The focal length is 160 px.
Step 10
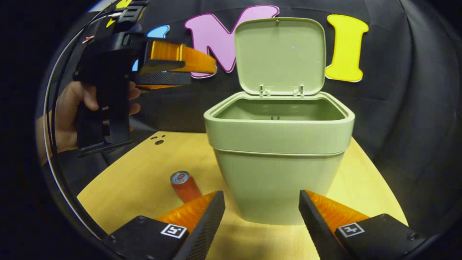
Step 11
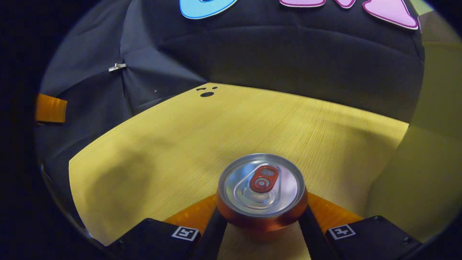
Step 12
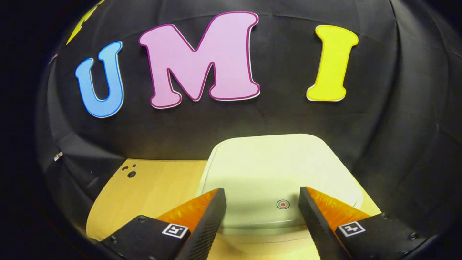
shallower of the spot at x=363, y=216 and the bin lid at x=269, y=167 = the spot at x=363, y=216
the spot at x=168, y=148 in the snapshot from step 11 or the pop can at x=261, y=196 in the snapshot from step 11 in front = the pop can at x=261, y=196 in the snapshot from step 11
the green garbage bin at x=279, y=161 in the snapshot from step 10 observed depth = 0.181 metres
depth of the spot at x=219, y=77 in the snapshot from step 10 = 0.554 metres
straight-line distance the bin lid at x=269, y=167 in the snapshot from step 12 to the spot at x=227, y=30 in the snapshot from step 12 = 0.384 metres
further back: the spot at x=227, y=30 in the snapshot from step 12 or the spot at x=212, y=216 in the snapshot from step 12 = the spot at x=227, y=30 in the snapshot from step 12
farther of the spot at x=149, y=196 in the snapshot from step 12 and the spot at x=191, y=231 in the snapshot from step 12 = the spot at x=149, y=196 in the snapshot from step 12
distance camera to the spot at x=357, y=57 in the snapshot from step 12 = 0.309 metres
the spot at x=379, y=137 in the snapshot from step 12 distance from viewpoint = 0.438 metres
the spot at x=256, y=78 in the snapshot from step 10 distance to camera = 0.313 metres
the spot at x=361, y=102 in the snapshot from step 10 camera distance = 0.419 metres
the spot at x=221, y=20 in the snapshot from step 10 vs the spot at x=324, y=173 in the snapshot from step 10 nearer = the spot at x=324, y=173 in the snapshot from step 10
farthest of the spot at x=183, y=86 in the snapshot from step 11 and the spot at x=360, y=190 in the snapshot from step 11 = the spot at x=183, y=86 in the snapshot from step 11
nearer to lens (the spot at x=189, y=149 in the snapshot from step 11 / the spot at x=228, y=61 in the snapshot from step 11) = the spot at x=189, y=149 in the snapshot from step 11
